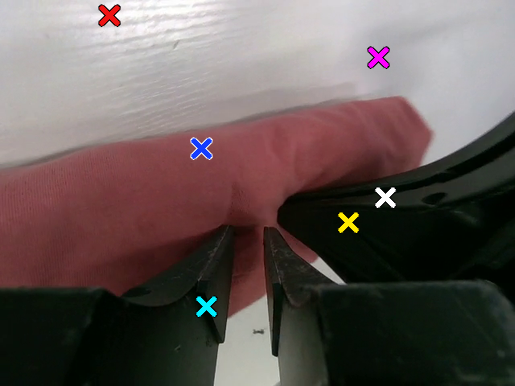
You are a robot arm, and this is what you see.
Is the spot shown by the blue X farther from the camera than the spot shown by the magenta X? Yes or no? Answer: no
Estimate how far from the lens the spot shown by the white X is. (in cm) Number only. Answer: 14.7
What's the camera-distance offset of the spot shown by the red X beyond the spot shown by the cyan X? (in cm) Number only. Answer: 3.4
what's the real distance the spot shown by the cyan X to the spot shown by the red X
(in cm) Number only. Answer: 11.9
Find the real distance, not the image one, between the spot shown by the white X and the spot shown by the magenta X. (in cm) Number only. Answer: 13.4
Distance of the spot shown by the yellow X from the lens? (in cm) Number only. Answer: 14.4
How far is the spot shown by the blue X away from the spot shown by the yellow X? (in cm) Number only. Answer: 7.4
